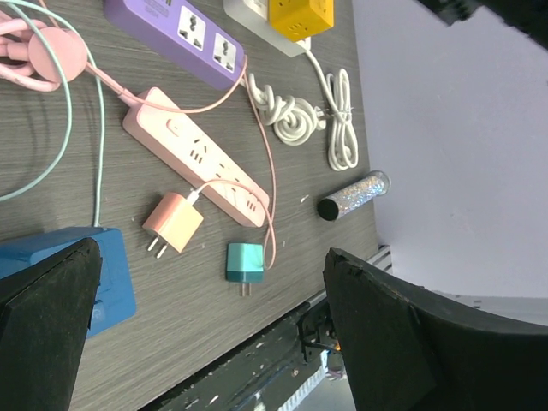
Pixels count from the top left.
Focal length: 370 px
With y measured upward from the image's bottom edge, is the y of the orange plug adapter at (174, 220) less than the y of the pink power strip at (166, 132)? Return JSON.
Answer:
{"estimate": "yes"}
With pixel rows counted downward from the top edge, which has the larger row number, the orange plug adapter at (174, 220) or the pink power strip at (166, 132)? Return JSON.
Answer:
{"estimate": "the orange plug adapter"}
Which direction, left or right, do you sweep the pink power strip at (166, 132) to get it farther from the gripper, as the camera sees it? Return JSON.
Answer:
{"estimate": "left"}
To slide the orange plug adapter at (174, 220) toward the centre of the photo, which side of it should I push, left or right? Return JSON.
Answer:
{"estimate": "left"}
